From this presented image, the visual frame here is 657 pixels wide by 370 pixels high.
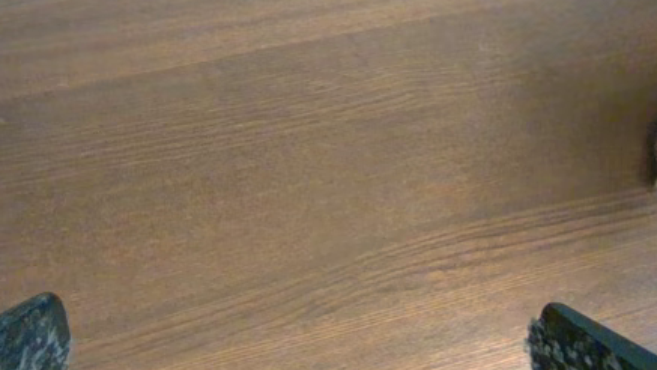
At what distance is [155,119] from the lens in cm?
47.2

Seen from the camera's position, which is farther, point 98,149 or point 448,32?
point 448,32

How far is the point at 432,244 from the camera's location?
44.6 cm

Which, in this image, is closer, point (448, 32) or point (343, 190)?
point (343, 190)

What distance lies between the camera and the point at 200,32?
51.5cm

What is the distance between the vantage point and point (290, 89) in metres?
0.50

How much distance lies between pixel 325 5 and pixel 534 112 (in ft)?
0.83

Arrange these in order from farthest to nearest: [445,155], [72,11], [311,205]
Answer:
[72,11] → [445,155] → [311,205]

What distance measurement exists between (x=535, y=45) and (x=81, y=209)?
0.50 meters

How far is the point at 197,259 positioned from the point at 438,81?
0.984 ft

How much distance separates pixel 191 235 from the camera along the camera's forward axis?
43.2 centimetres

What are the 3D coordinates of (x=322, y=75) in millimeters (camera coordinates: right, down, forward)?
(-7, -114, 505)

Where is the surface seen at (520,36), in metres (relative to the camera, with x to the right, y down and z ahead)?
(0.215, -0.166, 0.543)

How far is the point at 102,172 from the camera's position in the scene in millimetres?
448

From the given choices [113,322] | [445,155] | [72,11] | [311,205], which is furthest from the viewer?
[72,11]

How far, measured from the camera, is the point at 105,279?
41.3 centimetres

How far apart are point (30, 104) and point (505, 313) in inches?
19.17

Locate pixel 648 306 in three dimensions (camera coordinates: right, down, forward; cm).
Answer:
(27.9, 10.5, 44.1)

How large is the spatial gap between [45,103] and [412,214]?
37.4 cm

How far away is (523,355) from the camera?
1.367 ft

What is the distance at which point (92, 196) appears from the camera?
17.28 inches

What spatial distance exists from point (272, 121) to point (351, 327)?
207mm

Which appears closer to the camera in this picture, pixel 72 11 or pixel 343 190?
pixel 343 190
